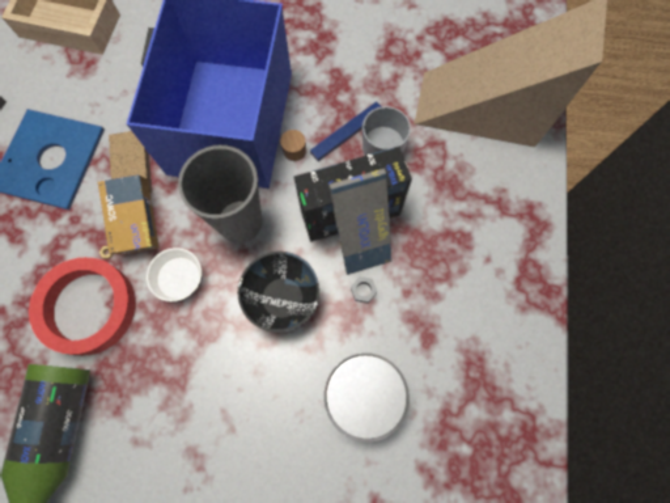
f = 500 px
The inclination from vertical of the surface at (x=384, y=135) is 89 deg.
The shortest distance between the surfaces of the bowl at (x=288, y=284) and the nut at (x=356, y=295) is 38 mm.
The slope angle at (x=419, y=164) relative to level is 0 deg.
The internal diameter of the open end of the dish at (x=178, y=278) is 56 mm.
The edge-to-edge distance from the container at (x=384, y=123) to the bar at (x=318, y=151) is 9 mm.
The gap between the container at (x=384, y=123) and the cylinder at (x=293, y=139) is 66 mm.
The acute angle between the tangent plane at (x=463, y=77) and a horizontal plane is 47 deg.
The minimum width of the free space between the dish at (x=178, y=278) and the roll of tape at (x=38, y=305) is 22 mm.
